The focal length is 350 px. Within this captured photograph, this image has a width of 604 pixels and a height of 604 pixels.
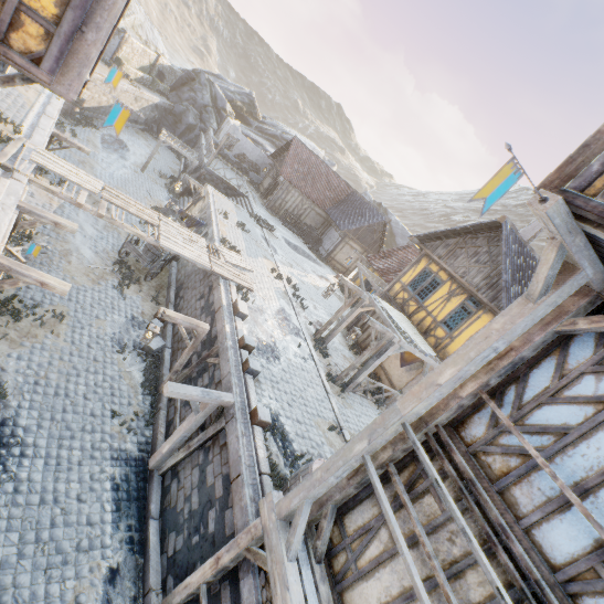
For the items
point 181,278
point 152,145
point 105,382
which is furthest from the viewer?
point 152,145

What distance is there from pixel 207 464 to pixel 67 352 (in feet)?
18.7

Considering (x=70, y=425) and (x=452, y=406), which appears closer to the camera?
(x=452, y=406)

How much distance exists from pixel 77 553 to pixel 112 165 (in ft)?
74.9

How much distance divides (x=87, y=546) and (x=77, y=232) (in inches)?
491

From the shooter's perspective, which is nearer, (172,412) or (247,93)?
(172,412)

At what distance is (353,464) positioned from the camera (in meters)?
5.49

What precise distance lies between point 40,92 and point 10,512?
16.8 metres

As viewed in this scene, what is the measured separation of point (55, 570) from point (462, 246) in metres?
17.1

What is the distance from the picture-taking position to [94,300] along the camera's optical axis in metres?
12.9

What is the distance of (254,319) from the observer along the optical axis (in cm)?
1311

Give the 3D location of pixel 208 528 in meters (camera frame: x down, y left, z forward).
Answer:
(4.75, 1.99, 7.57)

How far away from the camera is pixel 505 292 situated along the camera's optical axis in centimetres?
1322

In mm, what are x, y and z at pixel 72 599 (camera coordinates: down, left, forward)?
(5488, 4269, 6642)

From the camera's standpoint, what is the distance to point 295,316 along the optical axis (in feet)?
53.0

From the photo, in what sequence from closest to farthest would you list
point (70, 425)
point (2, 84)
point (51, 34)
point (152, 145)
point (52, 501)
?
point (51, 34) < point (2, 84) < point (52, 501) < point (70, 425) < point (152, 145)

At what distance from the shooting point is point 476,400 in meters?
5.42

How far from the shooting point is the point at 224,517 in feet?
24.5

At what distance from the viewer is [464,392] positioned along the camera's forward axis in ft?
17.0

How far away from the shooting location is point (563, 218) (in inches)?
142

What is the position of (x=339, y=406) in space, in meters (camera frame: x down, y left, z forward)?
(3.67, -1.30, 12.67)

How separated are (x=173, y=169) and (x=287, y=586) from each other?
1312 inches
